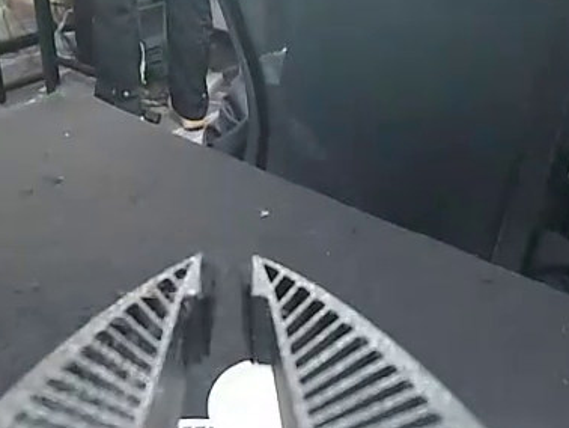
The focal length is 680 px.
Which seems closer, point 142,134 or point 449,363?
point 449,363

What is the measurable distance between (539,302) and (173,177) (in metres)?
0.321

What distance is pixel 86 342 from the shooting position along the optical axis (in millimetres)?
106

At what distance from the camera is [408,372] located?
3.99 inches

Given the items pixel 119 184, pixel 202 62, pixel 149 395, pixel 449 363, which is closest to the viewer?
pixel 149 395

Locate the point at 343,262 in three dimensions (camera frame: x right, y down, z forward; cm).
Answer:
(4.5, 3.7, 52.5)

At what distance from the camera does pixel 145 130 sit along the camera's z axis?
0.688 m

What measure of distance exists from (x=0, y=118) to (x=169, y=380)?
2.199 feet

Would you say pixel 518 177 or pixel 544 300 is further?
pixel 518 177

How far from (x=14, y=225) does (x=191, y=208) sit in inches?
5.62

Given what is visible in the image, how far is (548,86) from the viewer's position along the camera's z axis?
698 mm

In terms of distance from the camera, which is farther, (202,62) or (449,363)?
(202,62)

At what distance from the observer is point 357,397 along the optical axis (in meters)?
0.099

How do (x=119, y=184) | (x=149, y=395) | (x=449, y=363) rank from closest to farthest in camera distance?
(x=149, y=395) < (x=449, y=363) < (x=119, y=184)

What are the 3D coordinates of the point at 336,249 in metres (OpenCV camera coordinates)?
(0.041, 0.027, 0.539)

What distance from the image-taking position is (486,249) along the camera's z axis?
0.809 m

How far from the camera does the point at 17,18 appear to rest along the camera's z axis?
2.552 meters

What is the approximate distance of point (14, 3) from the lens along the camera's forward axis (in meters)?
2.528

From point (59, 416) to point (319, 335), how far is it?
0.041 meters

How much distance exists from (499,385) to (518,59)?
380 millimetres

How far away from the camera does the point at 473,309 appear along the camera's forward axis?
0.488 m

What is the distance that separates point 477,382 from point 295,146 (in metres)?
0.508

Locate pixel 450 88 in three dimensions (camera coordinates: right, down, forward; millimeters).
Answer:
(181, -137, 736)
